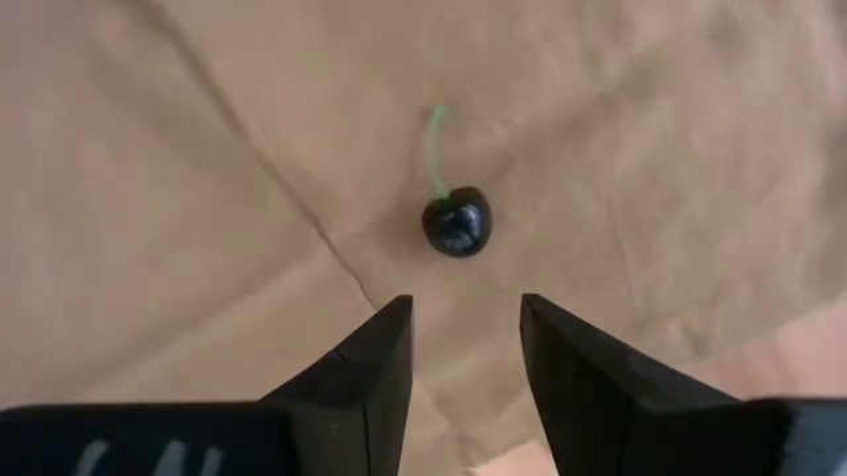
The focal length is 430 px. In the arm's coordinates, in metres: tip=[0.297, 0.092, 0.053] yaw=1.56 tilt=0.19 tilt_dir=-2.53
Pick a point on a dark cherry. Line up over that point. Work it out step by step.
Dark cherry: at (455, 221)
Where the gripper would land: (477, 253)
Offset right in the picture: about -0.007 m
Offset up in the picture: about 0.016 m
Picture right, in the arm's axes = (cos(yaw), sin(yaw)) = (cos(1.56), sin(1.56)) = (0.011, 1.000)
Picture up, in the arm's axes = (-sin(yaw), cos(yaw)) = (-1.000, 0.011)
Move = offset right * picture right + offset up * picture up = -0.007 * (0.011, 1.000) + 0.016 * (-1.000, 0.011) = (-0.016, -0.007) m
Goal = tip + move = (0.297, 0.092) + (-0.016, -0.007) = (0.281, 0.085) m
Length of the move = sqrt((-0.016)^2 + (-0.007)^2) = 0.017 m
Lined up already (within 0.02 m)? 0.017 < 0.02, so yes
